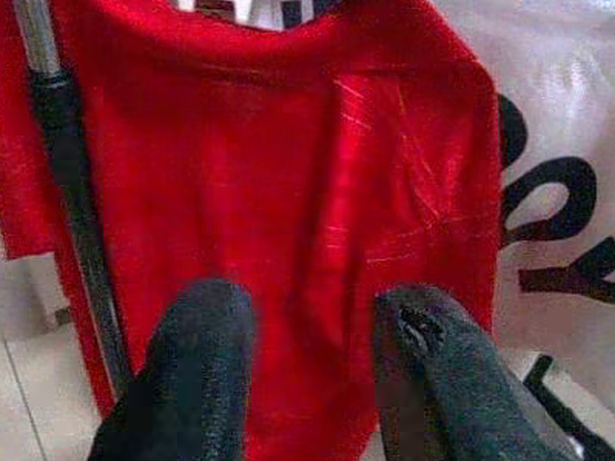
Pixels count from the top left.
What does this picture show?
A red piece of fabric hangs in front of two dark gripper fingers, with a metal and black pole on the left and a white printed material on the right.

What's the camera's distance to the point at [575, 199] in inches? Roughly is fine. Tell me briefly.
Estimated at 19 inches.

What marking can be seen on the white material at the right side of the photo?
It has large, bold black lettering on it.

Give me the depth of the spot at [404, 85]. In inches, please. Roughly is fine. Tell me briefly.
It's 15 inches away.

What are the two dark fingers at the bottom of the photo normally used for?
They are used for gripping and holding objects.

